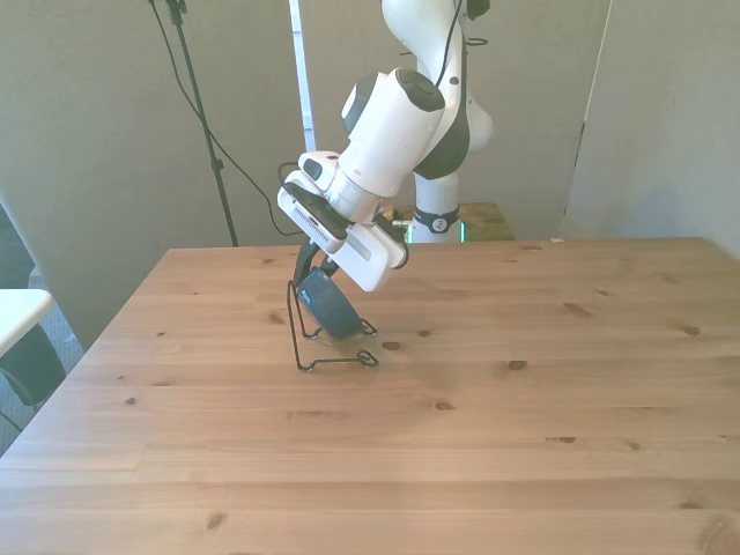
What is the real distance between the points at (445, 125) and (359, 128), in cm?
13.8
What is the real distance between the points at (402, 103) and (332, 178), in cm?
13.0
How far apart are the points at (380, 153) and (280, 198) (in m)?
0.195
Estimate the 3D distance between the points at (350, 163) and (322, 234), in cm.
12.1
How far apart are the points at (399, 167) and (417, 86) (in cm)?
9.0
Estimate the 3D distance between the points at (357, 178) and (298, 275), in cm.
20.9
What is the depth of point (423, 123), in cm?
50.8
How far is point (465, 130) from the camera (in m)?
0.617
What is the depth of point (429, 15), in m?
0.661
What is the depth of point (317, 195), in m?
0.615
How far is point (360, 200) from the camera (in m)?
0.561
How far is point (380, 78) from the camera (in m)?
0.574
